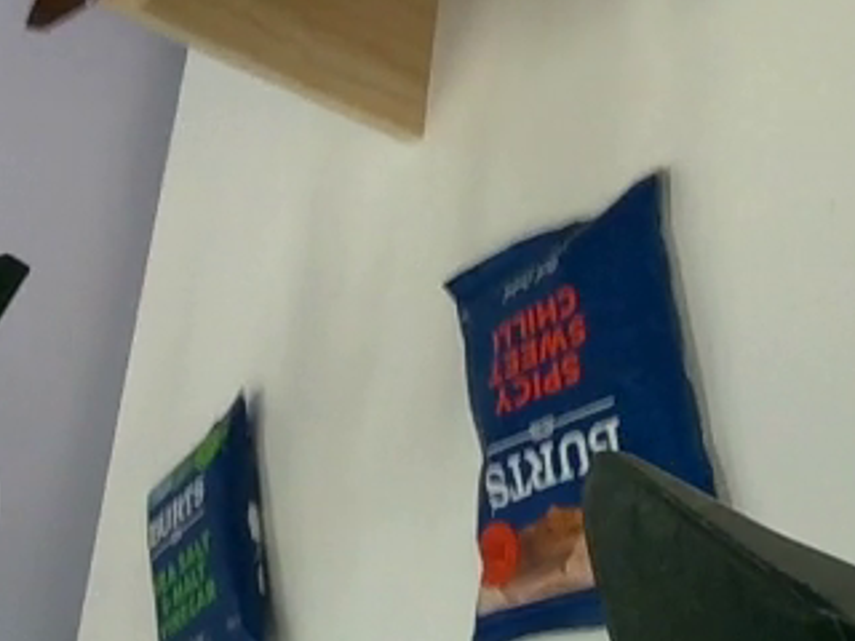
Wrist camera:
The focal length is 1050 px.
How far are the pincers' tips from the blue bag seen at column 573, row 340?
34.8 cm
